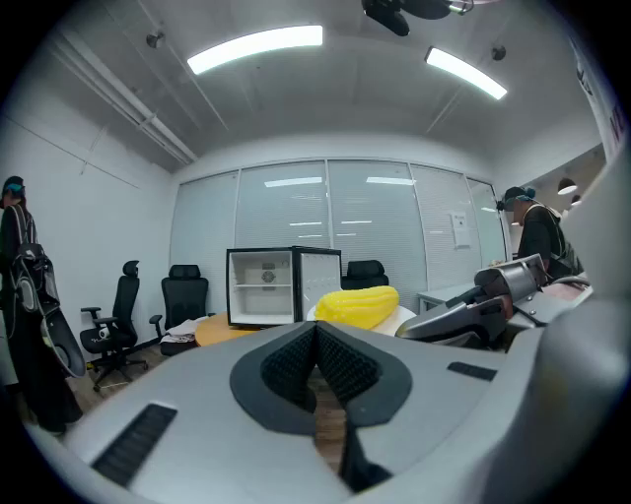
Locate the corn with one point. 360,304
